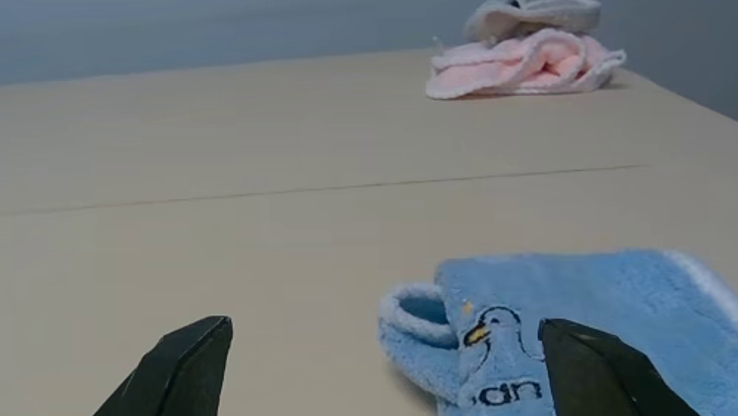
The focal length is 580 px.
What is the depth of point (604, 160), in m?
0.450
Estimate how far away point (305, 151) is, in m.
0.532
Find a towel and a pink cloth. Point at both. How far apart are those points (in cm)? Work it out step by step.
Towel: pixel (511, 16), depth ≈ 64.3 cm
Pink cloth: pixel (551, 61), depth ≈ 63.2 cm
Gap in the image plane ≈ 6.7 cm
Depth gap = 64.3 − 63.2 = 1.1 cm
Total distance = √(gap in the image plane² + depth gap²) = √(6.7² + 1.1²) = 6.8 cm
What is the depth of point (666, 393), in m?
0.090
